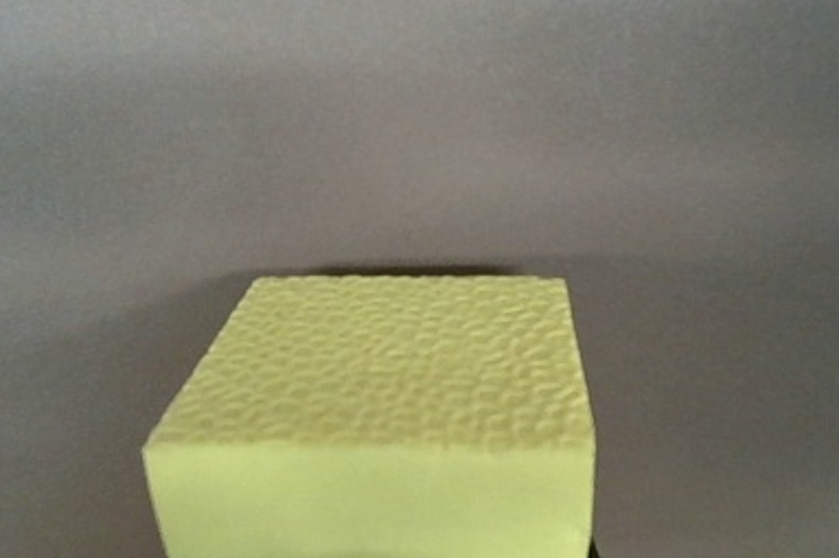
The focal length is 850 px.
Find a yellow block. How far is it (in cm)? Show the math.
Pixel: (373, 454)
Endpoints: (158, 520), (590, 520)
Apparent span = 590 − 158 = 432 px
Physical span ≈ 5.8 cm
Depth = focal length × physical span / apparent span = 850 × 5.8 / 432 = 11.4 cm
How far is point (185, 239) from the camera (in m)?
0.173
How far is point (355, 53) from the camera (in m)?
0.165
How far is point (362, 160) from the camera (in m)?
0.171
